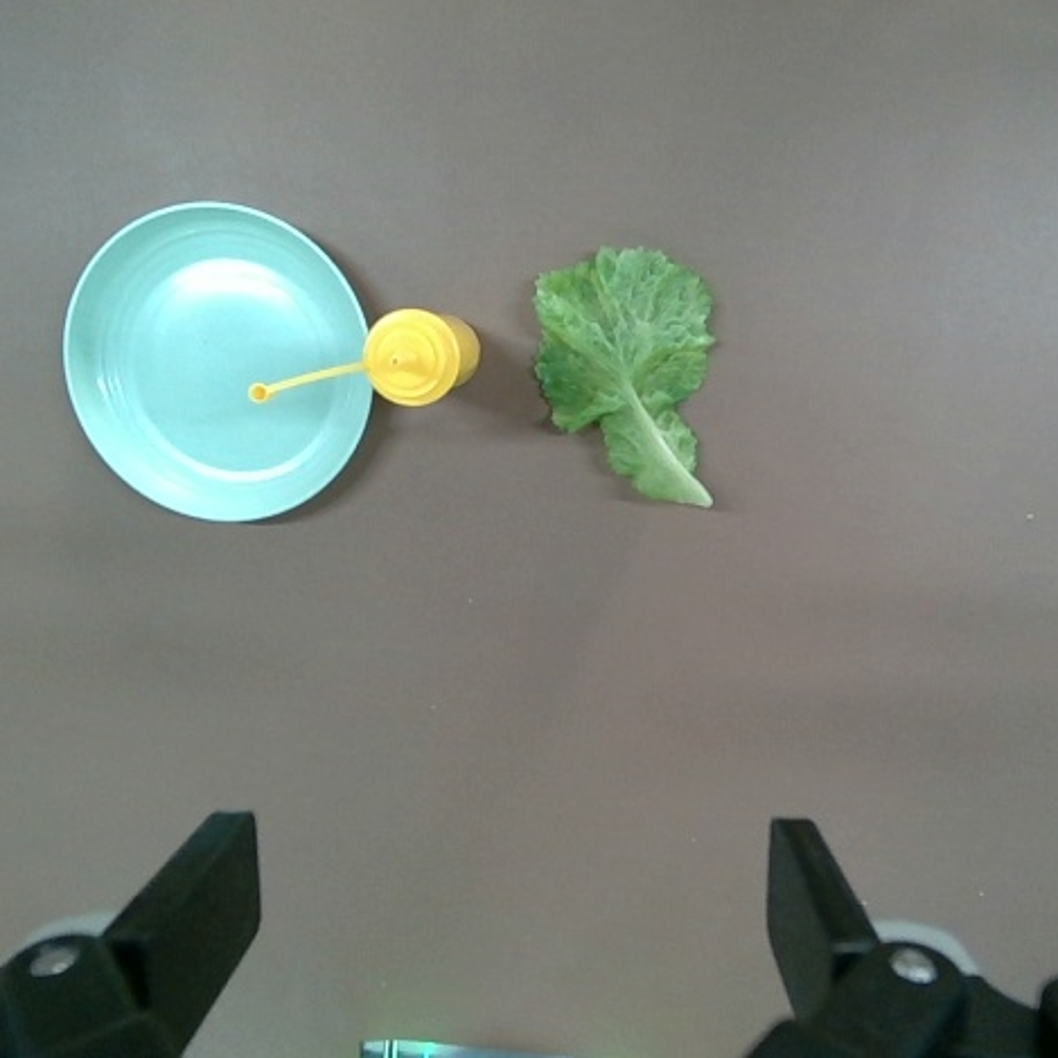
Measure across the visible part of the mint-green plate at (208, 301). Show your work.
True size ≈ 19.9 cm
Edge pixels: (217, 204), (217, 519)
Size in the image = 519 − 204 = 315 px
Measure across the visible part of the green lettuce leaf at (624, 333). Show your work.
True size ≈ 14.0 cm
Edge pixels: (624, 251), (624, 474)
Size in the image = 474 − 251 = 223 px
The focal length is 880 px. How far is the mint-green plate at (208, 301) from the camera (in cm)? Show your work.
Depth = focal length × true size / size in the image = 880 × 19.9 / 315 = 55.6 cm
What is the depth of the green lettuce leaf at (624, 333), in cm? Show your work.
Depth = focal length × true size / size in the image = 880 × 14.0 / 223 = 55.2 cm
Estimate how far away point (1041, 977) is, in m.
0.64
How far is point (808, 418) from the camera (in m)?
0.57
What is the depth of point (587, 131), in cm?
54.0
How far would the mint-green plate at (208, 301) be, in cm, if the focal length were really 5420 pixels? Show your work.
Depth = focal length × true size / size in the image = 5420 × 19.9 / 315 = 342.4 cm
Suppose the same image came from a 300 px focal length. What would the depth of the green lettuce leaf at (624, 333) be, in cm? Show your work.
Depth = focal length × true size / size in the image = 300 × 14.0 / 223 = 18.8 cm
